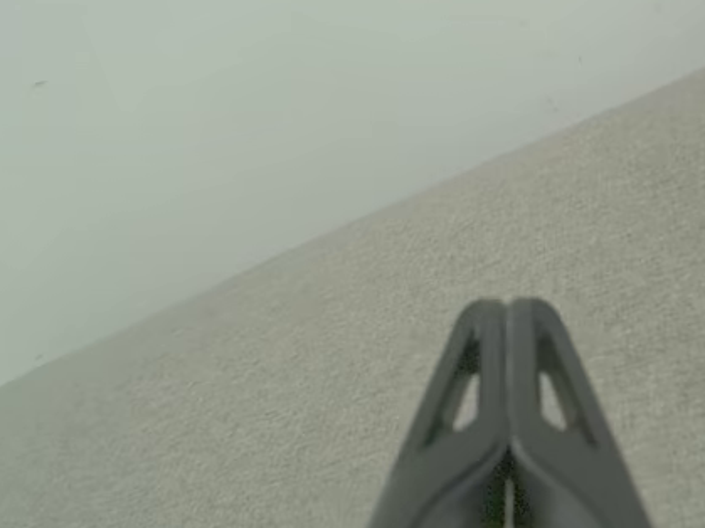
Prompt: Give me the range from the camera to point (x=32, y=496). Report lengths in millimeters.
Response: Approximately 464mm

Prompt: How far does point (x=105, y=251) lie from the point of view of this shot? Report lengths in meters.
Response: Approximately 0.870m

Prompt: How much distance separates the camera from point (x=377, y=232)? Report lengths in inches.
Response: Approximately 19.0in

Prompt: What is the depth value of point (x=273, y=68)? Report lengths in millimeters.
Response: Approximately 699mm

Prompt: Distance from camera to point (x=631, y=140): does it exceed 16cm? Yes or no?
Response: Yes

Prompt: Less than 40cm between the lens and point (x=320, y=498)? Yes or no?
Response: Yes

